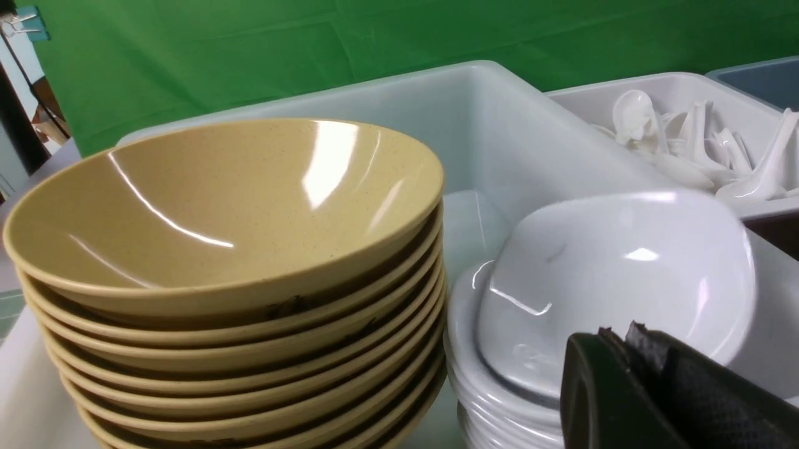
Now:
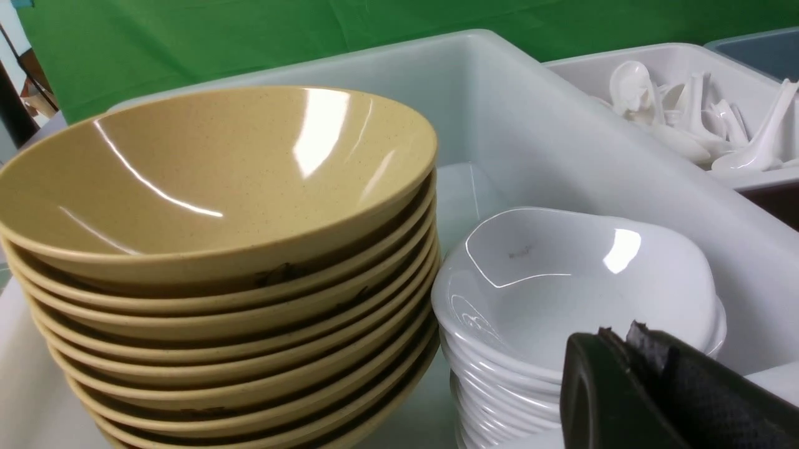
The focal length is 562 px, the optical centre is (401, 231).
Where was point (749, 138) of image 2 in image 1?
[752, 167]
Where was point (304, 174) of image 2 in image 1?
[313, 205]
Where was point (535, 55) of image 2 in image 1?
[538, 85]
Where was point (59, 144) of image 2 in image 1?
[74, 177]
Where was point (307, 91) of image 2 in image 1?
[316, 123]
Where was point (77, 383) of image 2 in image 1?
[89, 413]
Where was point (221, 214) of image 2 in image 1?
[231, 245]
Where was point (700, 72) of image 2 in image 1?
[702, 101]
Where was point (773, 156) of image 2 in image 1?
[776, 185]
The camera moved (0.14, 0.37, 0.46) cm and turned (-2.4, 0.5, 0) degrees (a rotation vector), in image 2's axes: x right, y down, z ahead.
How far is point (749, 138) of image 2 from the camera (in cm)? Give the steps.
Same point in image 1: (752, 167)
Lens distortion: small
With the camera's turn undone = (752, 167) rotated by (2.4, -0.5, 0) degrees = (747, 143)
Shift in y = 143 - 138 = 5 px, too small to triangulate
Depth ~ 56.5 cm
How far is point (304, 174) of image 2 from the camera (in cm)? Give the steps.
Same point in image 1: (313, 205)
Lens distortion: small
With the camera's turn undone = (313, 205) rotated by (2.4, -0.5, 0) degrees = (308, 181)
Shift in y = 181 - 174 = 7 px, too small to triangulate
Depth ~ 37.5 cm
